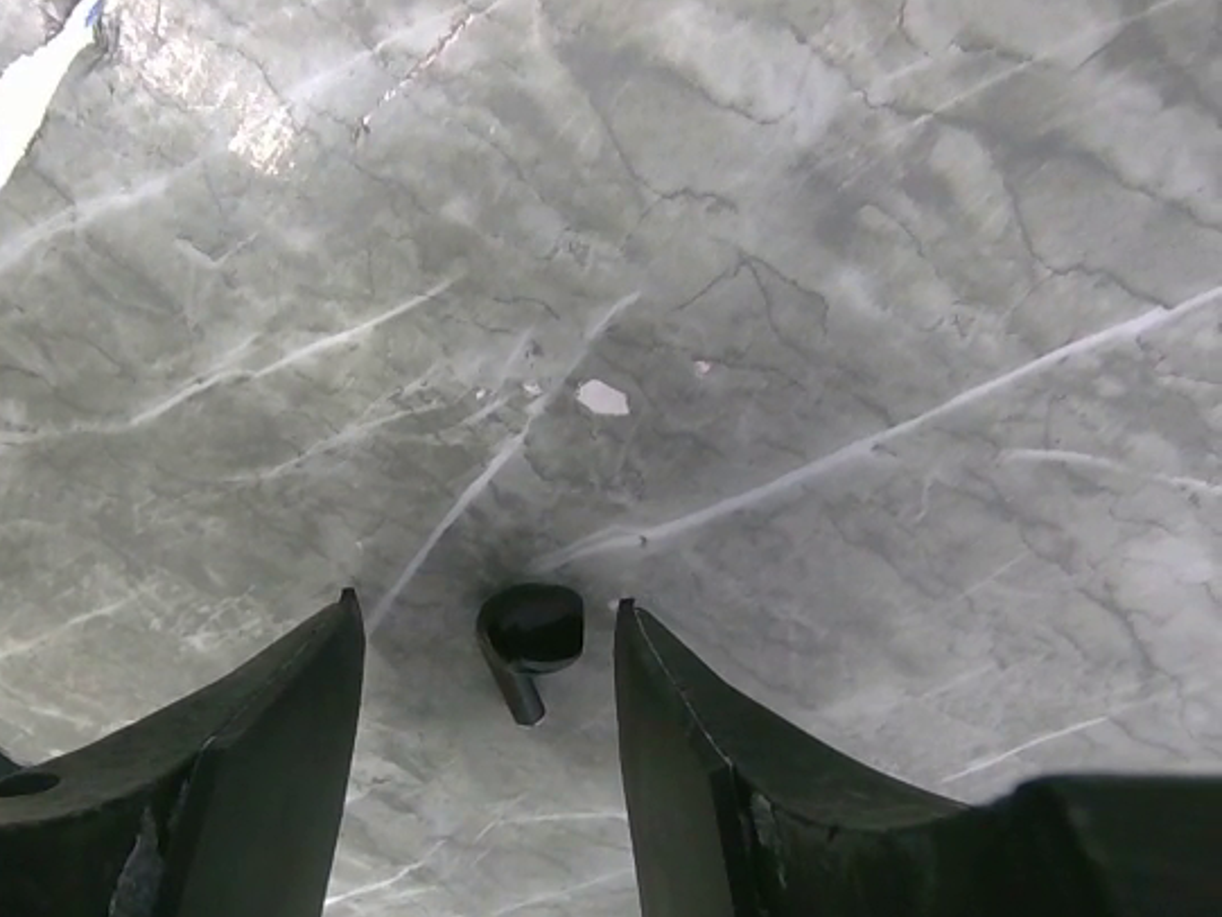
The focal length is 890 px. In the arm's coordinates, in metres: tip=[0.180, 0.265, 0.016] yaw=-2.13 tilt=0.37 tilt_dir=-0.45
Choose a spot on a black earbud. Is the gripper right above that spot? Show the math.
Black earbud: pixel (531, 624)
Going straight down, the gripper lands at: (484, 626)
Error right in the picture ≈ 0.008 m
Error up in the picture ≈ 0.000 m
Picture right, in the arm's axes = (cos(yaw), sin(yaw)) = (cos(-2.13), sin(-2.13)) = (-0.531, -0.848)
Picture up, in the arm's axes = (-sin(yaw), cos(yaw)) = (0.848, -0.531)
Move = error right × picture right + error up × picture up = 0.008 × (-0.531, -0.848) + 0.000 × (0.848, -0.531) = (-0.004, -0.007) m
Goal = tip + move = (0.180, 0.265) + (-0.004, -0.007) = (0.176, 0.258) m
Length of the move = √((-0.004)² + (-0.007)²) = 0.008 m
Lined up (within 0.02 m)? 0.008 < 0.02, so yes
